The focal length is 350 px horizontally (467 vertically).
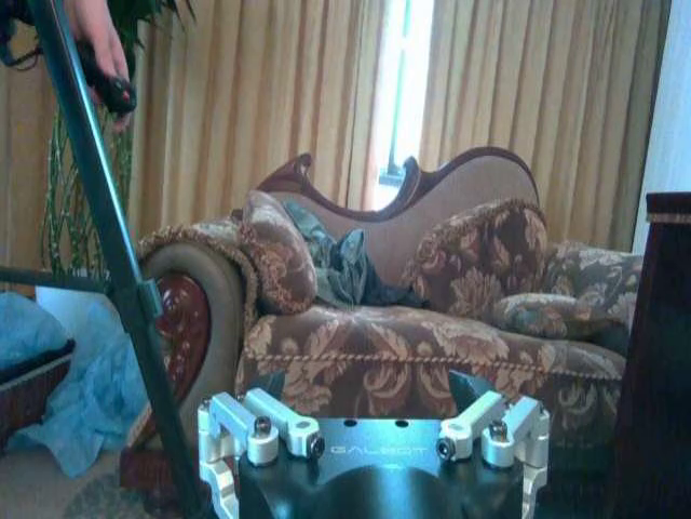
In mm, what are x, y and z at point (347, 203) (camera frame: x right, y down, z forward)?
(-26, -291, 2325)

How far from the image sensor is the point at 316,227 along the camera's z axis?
1.685 meters

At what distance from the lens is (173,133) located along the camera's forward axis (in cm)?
211.1

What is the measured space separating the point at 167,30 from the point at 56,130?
898 millimetres

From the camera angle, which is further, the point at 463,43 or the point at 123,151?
the point at 463,43

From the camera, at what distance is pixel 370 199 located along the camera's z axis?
2333 millimetres

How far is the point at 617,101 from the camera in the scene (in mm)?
2763

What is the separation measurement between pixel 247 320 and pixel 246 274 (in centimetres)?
10.0

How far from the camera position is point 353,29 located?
7.545ft

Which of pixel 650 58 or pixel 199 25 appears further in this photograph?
pixel 650 58

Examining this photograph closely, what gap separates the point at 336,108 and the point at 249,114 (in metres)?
0.553

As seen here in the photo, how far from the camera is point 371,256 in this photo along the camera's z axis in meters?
1.813

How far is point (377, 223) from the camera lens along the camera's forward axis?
6.104ft

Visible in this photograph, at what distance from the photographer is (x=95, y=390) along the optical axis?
117.8 cm

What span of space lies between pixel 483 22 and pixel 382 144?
1.016 metres

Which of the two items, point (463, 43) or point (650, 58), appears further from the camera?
point (650, 58)

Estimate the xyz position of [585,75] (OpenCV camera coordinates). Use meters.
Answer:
(1.805, -1.080, 2.689)

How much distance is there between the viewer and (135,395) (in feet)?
3.867

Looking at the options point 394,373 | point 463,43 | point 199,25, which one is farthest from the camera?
point 463,43

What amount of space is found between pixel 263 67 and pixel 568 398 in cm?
209.2

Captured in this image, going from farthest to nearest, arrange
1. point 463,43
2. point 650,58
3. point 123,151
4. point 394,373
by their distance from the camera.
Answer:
point 650,58
point 463,43
point 123,151
point 394,373

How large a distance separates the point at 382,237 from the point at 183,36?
1.543m

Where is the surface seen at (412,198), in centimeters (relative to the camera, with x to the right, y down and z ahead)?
(33.7, -26.2, 191.7)
